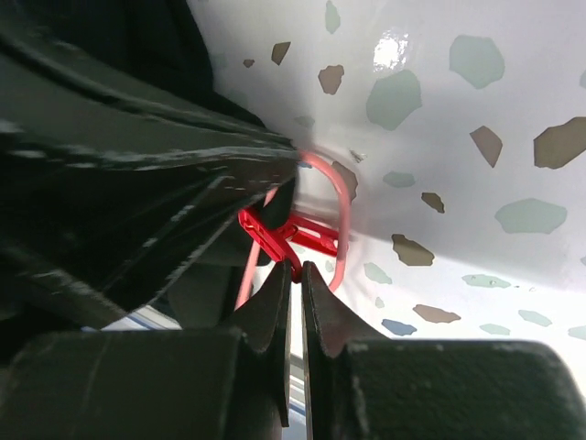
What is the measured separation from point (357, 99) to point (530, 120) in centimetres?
5.2

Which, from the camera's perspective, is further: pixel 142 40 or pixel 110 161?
pixel 142 40

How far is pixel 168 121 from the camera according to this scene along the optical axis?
90 millimetres

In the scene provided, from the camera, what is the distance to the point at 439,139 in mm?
116

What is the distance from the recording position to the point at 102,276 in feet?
0.309

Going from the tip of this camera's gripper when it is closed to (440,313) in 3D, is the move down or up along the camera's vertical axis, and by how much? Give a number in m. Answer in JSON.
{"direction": "down", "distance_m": 0.023}

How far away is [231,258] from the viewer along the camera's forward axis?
18.6 centimetres

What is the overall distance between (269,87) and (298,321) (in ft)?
0.474

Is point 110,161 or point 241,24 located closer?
point 110,161

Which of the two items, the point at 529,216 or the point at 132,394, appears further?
the point at 529,216

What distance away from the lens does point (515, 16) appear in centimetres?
8.7

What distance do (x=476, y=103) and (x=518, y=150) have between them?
19 millimetres

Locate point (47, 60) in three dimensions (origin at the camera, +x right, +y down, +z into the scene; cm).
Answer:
(-5.0, -3.3, 7.0)

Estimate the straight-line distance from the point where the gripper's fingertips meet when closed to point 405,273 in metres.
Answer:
0.050

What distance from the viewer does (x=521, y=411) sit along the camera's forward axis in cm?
3.0

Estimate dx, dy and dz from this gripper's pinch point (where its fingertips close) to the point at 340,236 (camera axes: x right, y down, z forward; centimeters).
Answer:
(1.9, -1.3, 0.8)

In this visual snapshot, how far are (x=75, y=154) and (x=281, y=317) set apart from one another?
0.055m

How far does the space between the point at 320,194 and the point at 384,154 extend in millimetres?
37

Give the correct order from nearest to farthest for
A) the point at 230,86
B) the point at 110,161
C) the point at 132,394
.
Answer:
the point at 132,394 → the point at 110,161 → the point at 230,86

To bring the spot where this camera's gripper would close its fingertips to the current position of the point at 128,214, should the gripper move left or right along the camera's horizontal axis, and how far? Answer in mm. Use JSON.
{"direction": "left", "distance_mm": 45}

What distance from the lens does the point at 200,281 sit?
206 millimetres

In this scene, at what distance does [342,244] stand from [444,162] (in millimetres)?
57

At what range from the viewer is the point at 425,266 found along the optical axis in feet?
0.502

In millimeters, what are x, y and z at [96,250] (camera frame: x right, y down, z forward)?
(-54, 7, 94)

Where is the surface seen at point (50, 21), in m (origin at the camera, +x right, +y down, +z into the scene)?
(-0.074, -0.060, 0.105)

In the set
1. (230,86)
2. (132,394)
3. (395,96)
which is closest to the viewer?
(132,394)

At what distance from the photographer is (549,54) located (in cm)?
8.8
